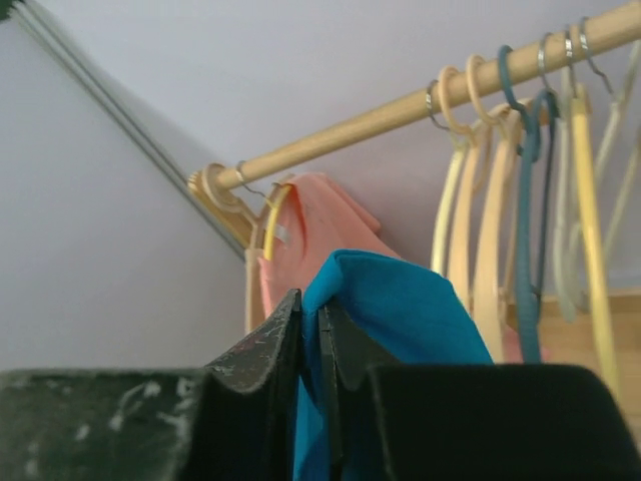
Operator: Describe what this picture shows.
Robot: A dark gripper holds a piece of blue fabric in front of a wooden rod with a pink garment and a number of hangers in various colours on it.
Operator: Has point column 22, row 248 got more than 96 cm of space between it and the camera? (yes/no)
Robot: No.
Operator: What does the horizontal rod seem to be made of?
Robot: Light-coloured wood
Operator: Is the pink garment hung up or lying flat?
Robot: Hung up
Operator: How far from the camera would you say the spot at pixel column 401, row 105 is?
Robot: About 38.9 cm.
